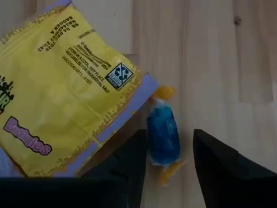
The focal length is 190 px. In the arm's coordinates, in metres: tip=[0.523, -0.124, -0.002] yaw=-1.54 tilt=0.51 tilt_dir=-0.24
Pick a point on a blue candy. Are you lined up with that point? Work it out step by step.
Blue candy: at (163, 137)
Spot straight below the gripper: (165, 136)
Gap right in the image ≈ -0.003 m
Gap up in the image ≈ -0.001 m
Image right, in the arm's axes = (cos(yaw), sin(yaw)) = (cos(-1.54), sin(-1.54)) = (0.031, -1.000)
Image up, in the arm's axes = (-sin(yaw), cos(yaw)) = (1.000, 0.031)
Move = gap right * image right + gap up * image up = -0.003 * (0.031, -1.000) + (-0.001) * (1.000, 0.031) = (-0.001, 0.003) m
New position = tip + move = (0.523, -0.124) + (-0.001, 0.003) = (0.522, -0.121) m
Distance to move = sqrt((-0.001)^2 + 0.003^2) = 0.003 m
Lined up (within 0.02 m)? 0.003 < 0.02, so yes
